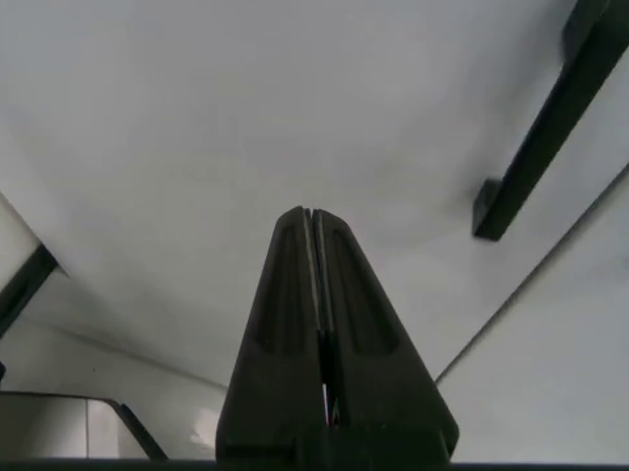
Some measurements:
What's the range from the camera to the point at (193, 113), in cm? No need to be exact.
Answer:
~21 centimeters
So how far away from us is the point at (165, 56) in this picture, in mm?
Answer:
~187 millimeters
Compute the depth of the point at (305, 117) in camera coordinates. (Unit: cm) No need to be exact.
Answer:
~20 centimeters
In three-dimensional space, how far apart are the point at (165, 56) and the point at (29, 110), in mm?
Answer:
~124 millimeters
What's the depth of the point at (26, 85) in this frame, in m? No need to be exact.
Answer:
~0.23 meters
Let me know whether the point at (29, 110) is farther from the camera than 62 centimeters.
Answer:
no
